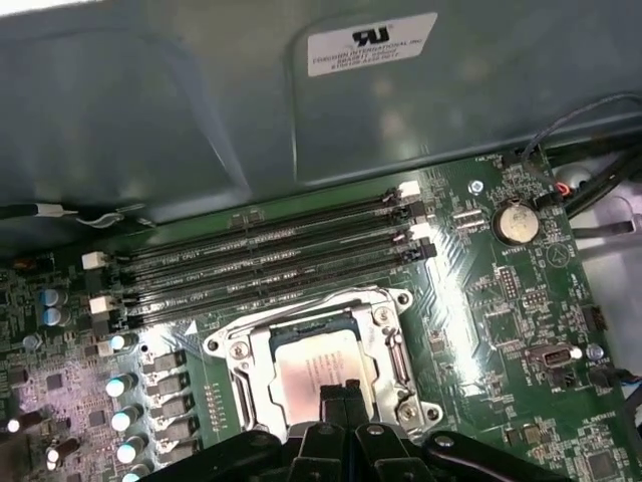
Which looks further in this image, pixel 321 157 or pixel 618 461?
pixel 618 461

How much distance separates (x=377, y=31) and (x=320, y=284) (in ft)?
0.410

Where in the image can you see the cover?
[392,353]

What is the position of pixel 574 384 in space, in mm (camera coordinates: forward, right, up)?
(192, 124, -68)

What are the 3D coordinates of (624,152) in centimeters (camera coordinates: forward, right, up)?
(22.6, 17.5, 5.3)

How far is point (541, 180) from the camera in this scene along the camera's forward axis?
208mm

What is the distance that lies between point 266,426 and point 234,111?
13.9 centimetres

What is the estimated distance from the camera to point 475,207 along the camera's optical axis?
205 mm

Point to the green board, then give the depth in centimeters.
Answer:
(493, 302), 19.8 centimeters

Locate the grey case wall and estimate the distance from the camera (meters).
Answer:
(200, 111), 0.108 meters

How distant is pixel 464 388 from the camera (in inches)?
7.54

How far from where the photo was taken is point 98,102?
0.094 meters

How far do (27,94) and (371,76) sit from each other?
8.2 centimetres

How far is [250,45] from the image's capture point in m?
0.085

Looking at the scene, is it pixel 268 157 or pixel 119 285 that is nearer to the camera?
pixel 268 157

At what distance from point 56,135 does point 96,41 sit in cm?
4.2

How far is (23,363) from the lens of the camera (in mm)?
184

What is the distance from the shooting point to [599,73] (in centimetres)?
14.7

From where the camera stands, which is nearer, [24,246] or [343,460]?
[343,460]

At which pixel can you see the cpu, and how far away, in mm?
(318, 375), 181 mm

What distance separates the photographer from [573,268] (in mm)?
203
